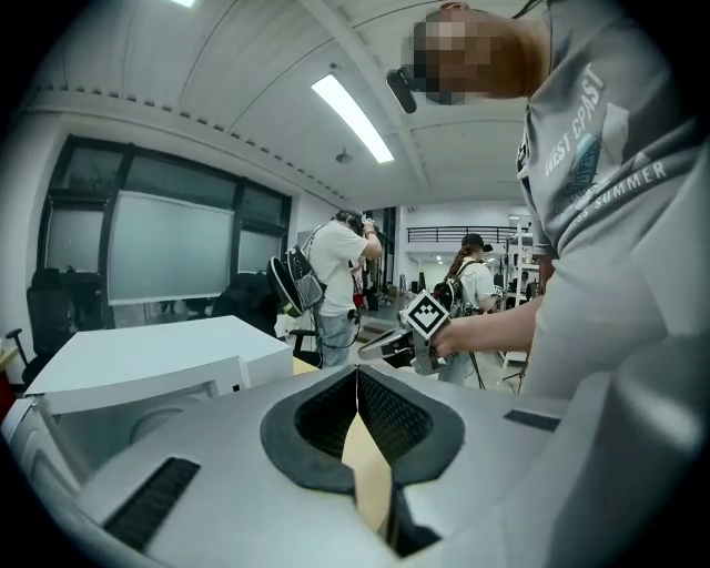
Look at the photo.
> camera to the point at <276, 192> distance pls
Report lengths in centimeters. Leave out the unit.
268.6
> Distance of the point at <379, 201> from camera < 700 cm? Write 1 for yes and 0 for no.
1
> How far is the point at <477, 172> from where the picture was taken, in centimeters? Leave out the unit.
204.4
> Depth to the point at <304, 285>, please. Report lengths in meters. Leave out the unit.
1.048
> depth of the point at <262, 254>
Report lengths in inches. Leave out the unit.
103.7
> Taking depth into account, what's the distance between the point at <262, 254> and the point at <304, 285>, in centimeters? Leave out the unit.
209.8
